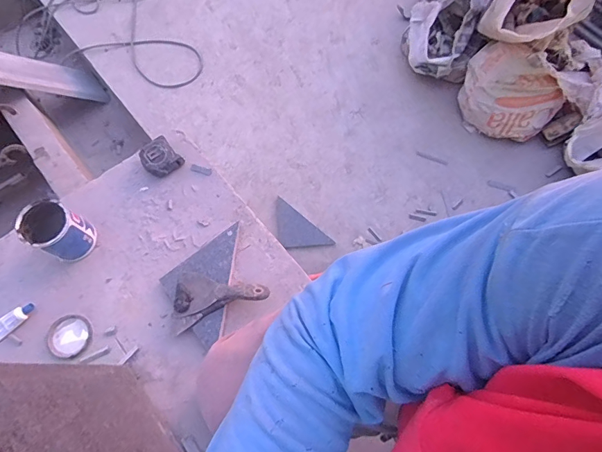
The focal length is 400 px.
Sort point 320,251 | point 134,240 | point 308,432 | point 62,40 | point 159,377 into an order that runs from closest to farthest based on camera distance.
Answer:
1. point 308,432
2. point 159,377
3. point 134,240
4. point 320,251
5. point 62,40

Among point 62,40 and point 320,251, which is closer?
point 320,251

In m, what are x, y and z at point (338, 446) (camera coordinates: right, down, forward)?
(0.027, 0.160, 0.286)

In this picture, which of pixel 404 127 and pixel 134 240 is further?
pixel 404 127

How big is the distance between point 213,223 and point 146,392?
38.1 centimetres

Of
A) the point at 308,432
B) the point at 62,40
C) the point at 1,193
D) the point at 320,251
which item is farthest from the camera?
the point at 62,40

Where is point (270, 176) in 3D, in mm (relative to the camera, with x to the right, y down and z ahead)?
(-128, -205, 1640)

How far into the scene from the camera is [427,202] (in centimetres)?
158.9

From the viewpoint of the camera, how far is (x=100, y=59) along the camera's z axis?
6.132ft

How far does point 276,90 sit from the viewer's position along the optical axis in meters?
1.819

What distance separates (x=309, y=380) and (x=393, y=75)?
1.805 metres

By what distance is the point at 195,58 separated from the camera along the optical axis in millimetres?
1892

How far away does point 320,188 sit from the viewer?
1646 millimetres

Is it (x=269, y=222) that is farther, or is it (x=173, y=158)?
(x=269, y=222)

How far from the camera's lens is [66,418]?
1.635 feet

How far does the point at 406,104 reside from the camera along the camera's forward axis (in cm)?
178.4

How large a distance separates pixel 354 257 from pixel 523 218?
0.126 meters

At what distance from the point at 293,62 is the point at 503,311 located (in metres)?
1.876

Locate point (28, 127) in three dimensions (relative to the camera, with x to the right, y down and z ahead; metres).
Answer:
(-1.142, -0.415, 1.660)

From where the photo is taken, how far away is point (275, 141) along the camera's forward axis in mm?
1711

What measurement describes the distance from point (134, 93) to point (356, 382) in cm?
184.3

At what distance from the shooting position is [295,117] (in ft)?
5.776
